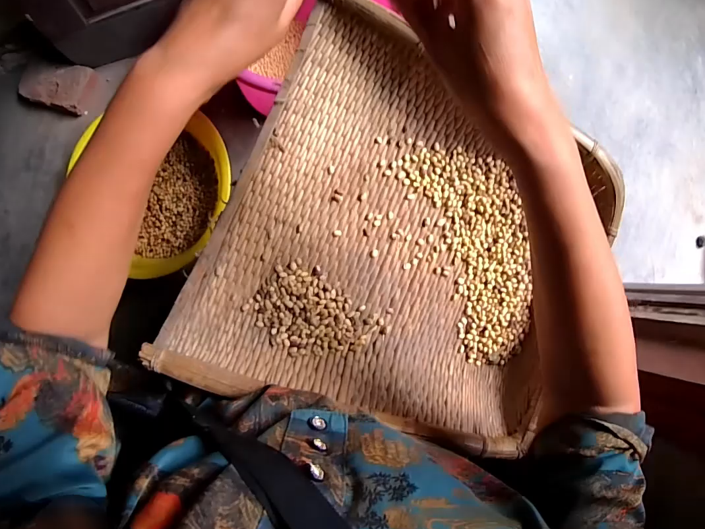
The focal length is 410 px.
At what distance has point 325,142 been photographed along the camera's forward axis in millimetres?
427

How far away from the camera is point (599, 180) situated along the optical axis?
0.40m

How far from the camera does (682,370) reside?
0.28m

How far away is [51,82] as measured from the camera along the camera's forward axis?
0.71 meters

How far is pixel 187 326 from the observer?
388mm

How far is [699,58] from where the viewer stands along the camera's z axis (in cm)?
128.2

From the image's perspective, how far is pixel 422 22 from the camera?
19.8 cm

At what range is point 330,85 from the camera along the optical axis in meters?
0.42

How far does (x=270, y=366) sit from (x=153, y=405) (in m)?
0.13

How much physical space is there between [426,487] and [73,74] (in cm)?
104.7

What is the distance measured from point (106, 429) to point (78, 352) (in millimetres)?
54

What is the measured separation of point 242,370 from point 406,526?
0.23 m

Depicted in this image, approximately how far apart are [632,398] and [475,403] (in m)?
0.22

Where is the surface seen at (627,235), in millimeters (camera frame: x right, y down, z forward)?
(919, -69, 1133)

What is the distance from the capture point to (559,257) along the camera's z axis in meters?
0.22

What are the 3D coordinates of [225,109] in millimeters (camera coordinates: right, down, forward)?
(-286, -337, 823)

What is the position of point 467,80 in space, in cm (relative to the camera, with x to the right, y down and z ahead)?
(6.1, -9.7, 19.4)
